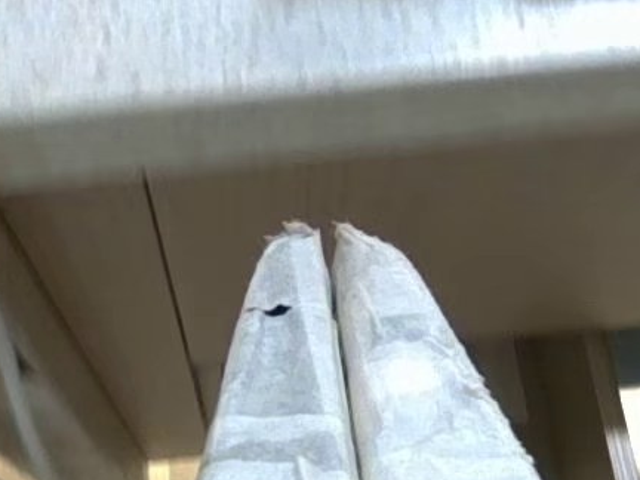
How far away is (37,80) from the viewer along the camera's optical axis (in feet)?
0.839

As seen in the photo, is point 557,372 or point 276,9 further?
point 557,372

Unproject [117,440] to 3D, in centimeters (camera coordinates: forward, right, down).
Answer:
(65.1, -14.6, 14.3)

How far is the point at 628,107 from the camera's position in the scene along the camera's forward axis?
11.80 inches

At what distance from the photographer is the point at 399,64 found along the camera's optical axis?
267 millimetres

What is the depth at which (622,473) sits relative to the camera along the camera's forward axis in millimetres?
689

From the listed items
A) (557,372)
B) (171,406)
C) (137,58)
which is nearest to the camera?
(137,58)

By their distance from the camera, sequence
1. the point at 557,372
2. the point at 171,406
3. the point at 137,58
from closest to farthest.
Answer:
the point at 137,58 < the point at 171,406 < the point at 557,372

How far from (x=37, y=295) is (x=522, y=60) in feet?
0.800

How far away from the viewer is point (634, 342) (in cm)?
89.0

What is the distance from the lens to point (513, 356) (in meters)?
0.829

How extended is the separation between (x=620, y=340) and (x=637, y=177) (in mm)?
513

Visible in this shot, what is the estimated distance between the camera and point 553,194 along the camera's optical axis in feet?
1.371

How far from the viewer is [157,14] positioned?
10.54 inches

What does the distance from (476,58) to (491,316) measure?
0.325 meters

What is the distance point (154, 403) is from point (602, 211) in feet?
1.143

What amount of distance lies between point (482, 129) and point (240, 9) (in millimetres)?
82

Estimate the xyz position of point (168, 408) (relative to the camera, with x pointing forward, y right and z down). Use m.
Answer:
(0.679, -0.115, 0.124)

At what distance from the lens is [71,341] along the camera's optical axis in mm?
495

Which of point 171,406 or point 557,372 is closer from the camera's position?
point 171,406

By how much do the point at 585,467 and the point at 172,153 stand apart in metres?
0.567

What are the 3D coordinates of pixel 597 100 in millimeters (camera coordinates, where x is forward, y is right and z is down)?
(293, 80, -40)
